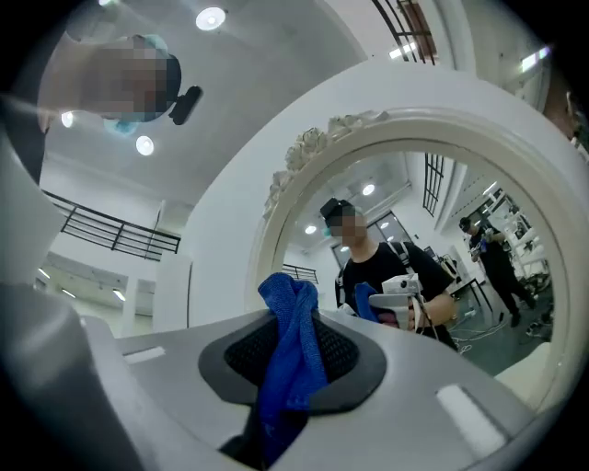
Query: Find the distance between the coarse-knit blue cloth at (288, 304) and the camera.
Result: roughly 9.7 cm
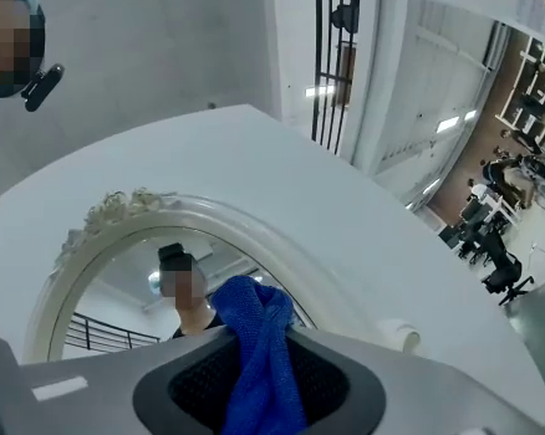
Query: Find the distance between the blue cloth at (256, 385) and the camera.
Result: roughly 7.1 cm
